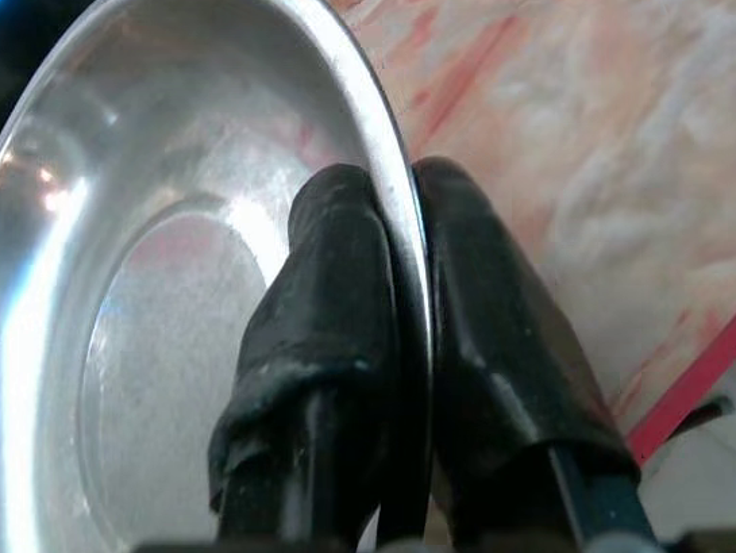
direct distance point x=624, y=12–point x=285, y=281 (metres) ... 0.206
camera range to point x=62, y=365 (metres) ... 0.183
distance camera to point x=285, y=281 (metres) ... 0.065
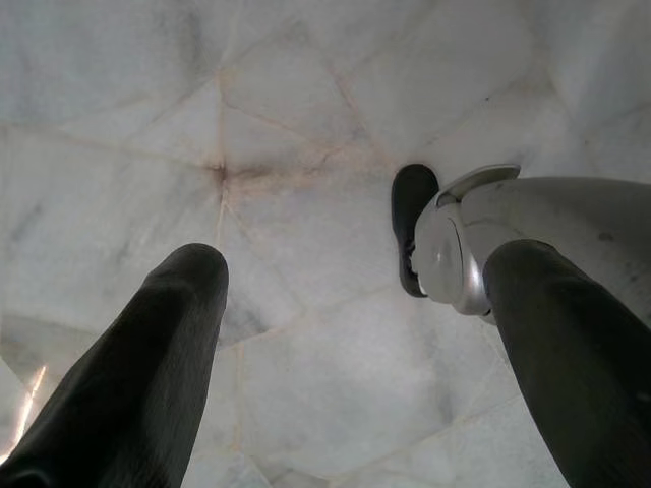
direct distance point x=334, y=364–point x=388, y=270 (metres) ... 0.166
camera range to point x=334, y=364 (metres) ... 0.631
distance camera to point x=332, y=257 (metres) ... 0.603
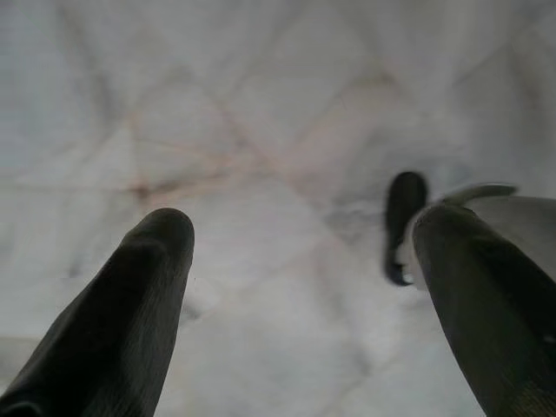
direct distance point x=161, y=175–point x=173, y=287 (metres) ... 0.574
camera range to point x=371, y=195 (metres) ... 0.591
distance camera to point x=168, y=277 (metres) ... 0.076
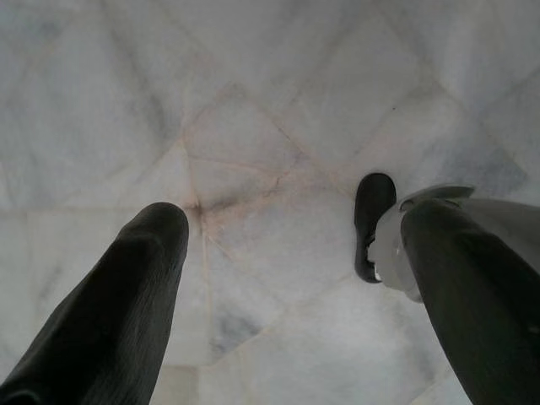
direct distance point x=106, y=202–point x=151, y=193 (metres) ... 0.087
camera range to point x=159, y=279 (metres) ... 0.075
distance camera to point x=333, y=343 (metres) ... 0.613
